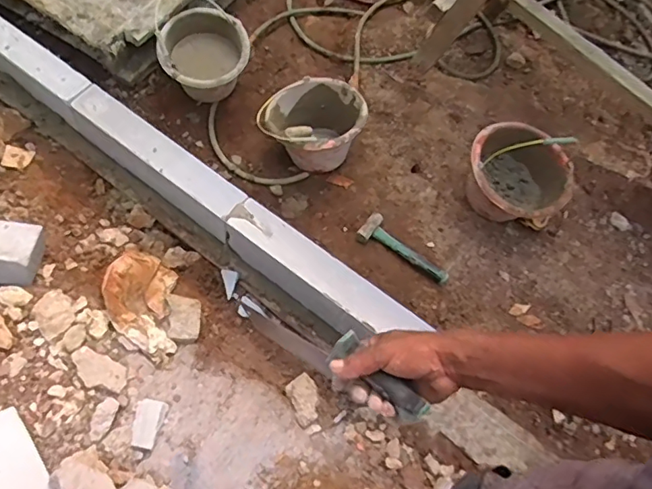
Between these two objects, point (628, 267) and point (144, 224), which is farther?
point (628, 267)

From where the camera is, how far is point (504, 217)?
1750 mm

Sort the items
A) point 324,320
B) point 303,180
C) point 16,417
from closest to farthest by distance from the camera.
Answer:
point 16,417 → point 324,320 → point 303,180

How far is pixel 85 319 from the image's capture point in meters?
1.286

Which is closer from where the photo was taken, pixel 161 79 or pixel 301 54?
pixel 161 79

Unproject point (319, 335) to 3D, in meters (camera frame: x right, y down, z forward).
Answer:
(-0.023, 0.259, 1.527)

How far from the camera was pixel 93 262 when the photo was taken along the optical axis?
148.1 cm

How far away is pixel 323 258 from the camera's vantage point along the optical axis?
4.585 feet

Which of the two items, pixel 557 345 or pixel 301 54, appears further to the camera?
pixel 301 54

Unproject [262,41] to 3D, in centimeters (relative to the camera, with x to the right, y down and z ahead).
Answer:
(-25.6, -82.4, 203.1)

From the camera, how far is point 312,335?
1.525 m

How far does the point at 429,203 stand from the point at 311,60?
737 mm

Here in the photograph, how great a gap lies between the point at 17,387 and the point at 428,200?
4.213 ft

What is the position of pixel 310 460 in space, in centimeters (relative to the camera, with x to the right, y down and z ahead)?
(-4.3, 52.6, 132.9)

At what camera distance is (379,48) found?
2089 millimetres

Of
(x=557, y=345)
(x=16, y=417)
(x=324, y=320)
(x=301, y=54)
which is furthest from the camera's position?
(x=301, y=54)

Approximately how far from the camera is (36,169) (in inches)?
64.06

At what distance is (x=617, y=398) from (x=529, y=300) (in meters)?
1.263

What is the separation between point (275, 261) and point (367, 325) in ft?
0.956

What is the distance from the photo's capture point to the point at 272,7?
86.84 inches

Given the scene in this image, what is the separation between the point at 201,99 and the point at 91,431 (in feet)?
3.783

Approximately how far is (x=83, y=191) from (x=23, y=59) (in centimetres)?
47.1

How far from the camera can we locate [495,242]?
172.8cm
